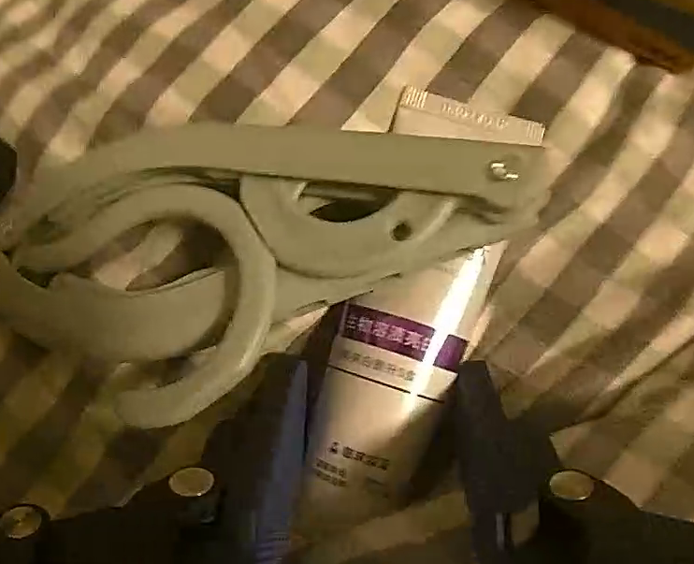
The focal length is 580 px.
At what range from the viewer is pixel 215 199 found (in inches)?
4.42

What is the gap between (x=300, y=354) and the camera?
11.5 centimetres

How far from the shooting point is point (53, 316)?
0.114 m

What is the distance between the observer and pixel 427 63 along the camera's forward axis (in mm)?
124

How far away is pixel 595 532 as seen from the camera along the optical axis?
0.069m

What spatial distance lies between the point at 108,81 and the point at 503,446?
12.1 centimetres

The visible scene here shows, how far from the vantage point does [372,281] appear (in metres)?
0.108

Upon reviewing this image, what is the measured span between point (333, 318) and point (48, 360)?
6.8cm

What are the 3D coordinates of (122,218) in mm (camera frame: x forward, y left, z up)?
(118, 49, 13)

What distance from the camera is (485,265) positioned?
11.2 centimetres

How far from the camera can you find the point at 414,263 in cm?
10.5

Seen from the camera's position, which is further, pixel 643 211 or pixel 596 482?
pixel 643 211

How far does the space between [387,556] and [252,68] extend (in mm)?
105

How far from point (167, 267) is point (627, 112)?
0.112 m

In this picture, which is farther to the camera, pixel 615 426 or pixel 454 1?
pixel 454 1

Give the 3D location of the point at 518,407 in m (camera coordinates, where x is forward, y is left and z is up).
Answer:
(0.114, -0.035, -0.026)
